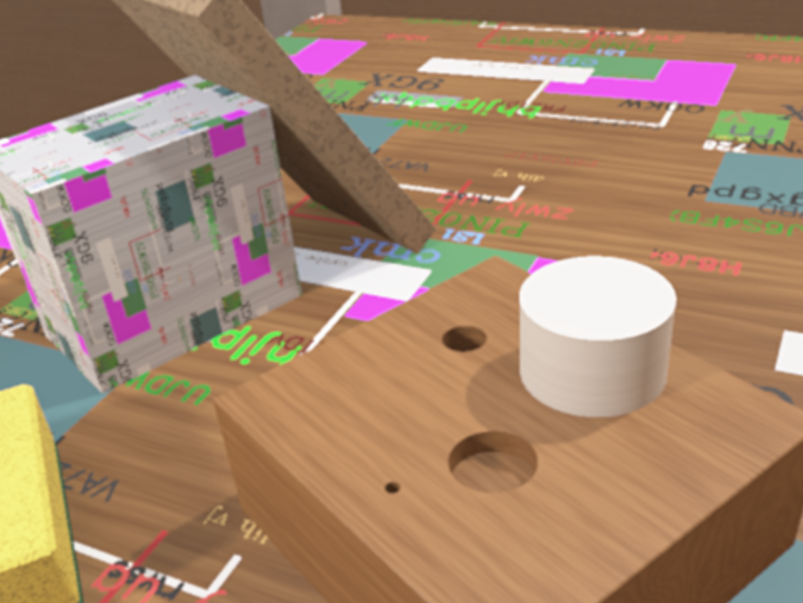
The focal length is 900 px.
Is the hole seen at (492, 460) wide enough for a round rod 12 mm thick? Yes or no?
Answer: yes
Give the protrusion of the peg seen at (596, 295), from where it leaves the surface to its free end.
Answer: ~29 mm
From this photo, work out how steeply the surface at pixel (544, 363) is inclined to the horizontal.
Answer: ~90 deg
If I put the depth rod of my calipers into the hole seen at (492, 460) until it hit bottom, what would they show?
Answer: ~8 mm
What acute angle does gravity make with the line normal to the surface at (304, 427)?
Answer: ~0 deg
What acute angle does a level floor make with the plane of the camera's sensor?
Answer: ~57 deg
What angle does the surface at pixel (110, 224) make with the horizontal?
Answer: ~90 deg
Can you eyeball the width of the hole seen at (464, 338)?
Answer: ~16 mm
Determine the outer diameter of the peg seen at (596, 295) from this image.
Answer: ~46 mm
